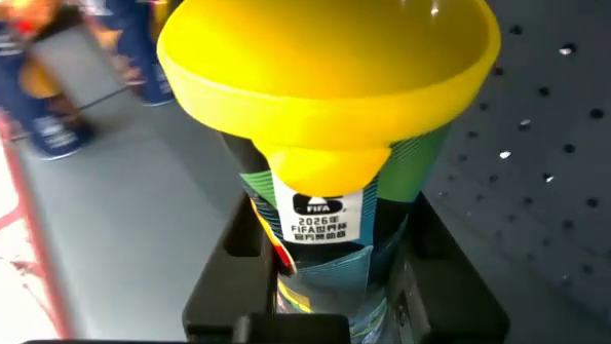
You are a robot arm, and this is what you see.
Could you figure out which of the surface at (547, 24) and the surface at (495, 79) is farther away? the surface at (495, 79)
Which of the surface at (144, 153) or the surface at (519, 68) is the shorter distance from the camera? the surface at (519, 68)
Who's farther from the camera here, the surface at (606, 7) or the surface at (104, 249)? the surface at (104, 249)
Checking: how far is the surface at (550, 124) from my camera right now (inches)? around 8.2 inches
Say how far the surface at (144, 153) is from the surface at (104, 249). Use inches. around 4.4 inches
